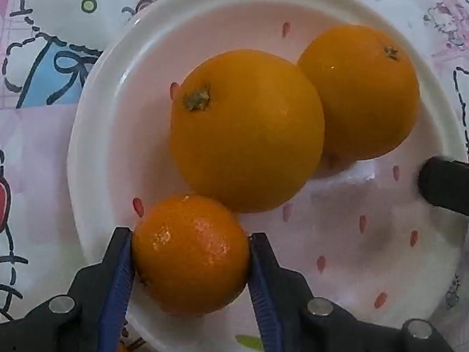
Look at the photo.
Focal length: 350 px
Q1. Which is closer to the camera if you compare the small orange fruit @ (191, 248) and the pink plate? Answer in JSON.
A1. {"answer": "small orange fruit"}

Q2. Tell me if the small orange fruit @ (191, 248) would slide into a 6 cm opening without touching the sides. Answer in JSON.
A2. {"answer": true}

